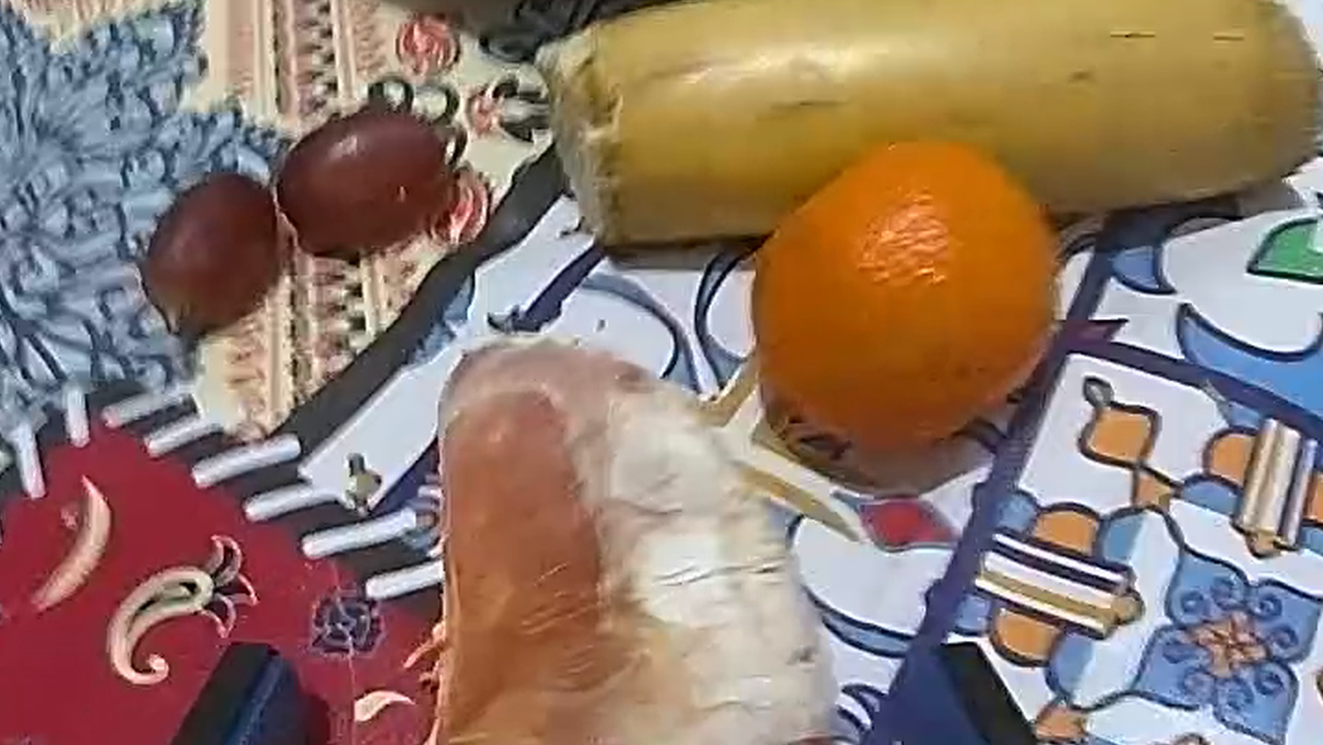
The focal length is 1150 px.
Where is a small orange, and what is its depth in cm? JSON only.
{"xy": [904, 289], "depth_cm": 11.8}
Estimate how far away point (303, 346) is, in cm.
16.1
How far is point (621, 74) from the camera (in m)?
0.146
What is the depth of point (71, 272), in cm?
17.3
